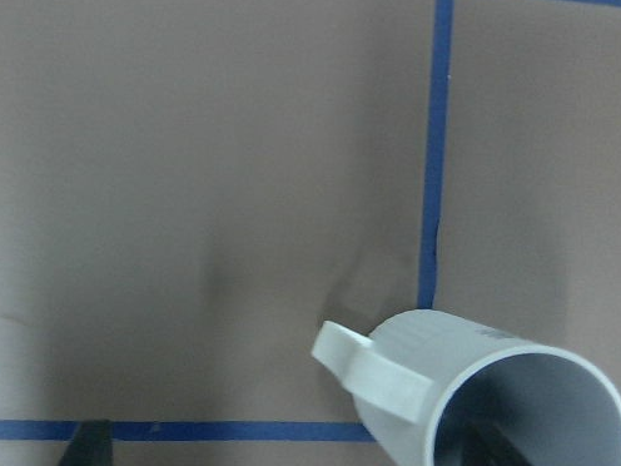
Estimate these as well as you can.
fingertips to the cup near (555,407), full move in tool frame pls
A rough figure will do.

right: 12 cm; down: 3 cm; forward: 9 cm

